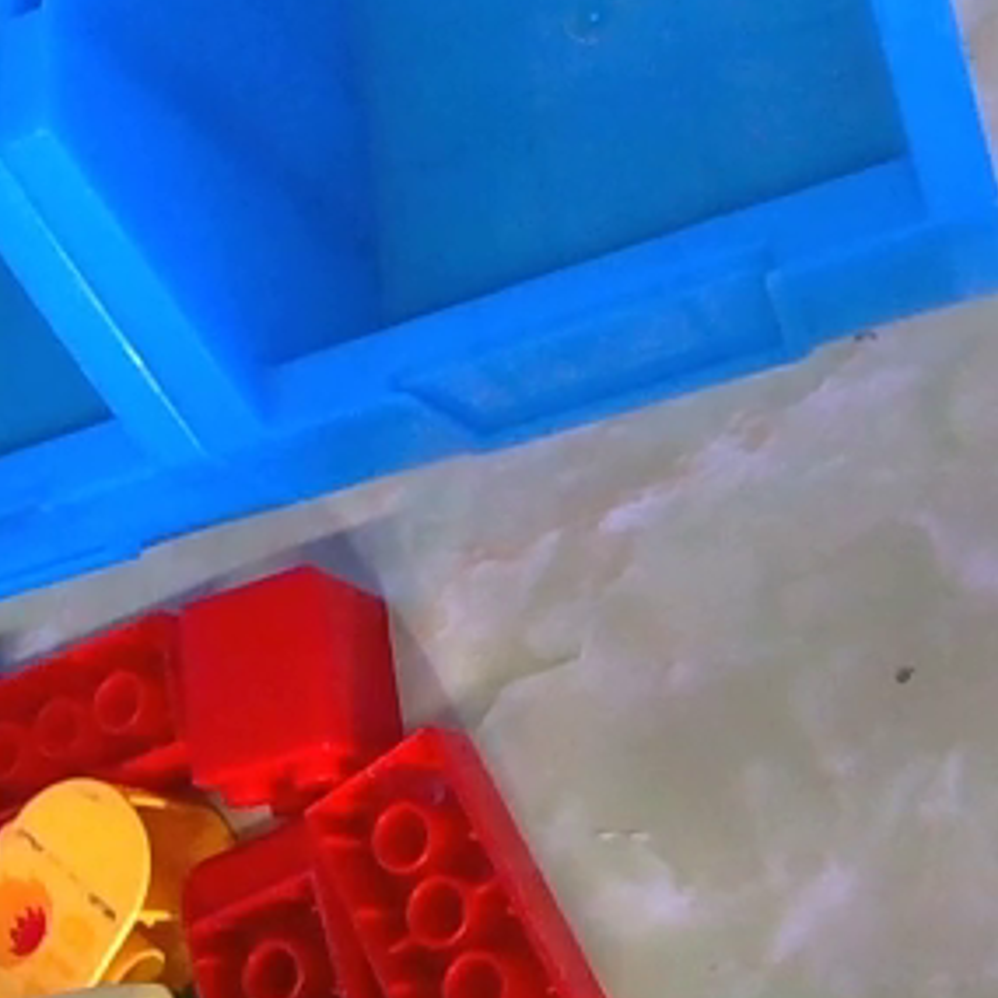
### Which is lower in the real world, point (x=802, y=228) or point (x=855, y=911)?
point (x=855, y=911)

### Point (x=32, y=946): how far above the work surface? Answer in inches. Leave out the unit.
1.2

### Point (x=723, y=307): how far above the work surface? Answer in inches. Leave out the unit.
1.8

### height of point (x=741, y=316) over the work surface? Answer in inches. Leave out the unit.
1.6

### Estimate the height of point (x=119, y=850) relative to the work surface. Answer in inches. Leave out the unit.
1.2

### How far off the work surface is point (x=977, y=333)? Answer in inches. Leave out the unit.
0.0

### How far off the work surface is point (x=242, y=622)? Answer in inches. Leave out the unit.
1.2

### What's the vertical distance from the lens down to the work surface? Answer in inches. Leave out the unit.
10.2

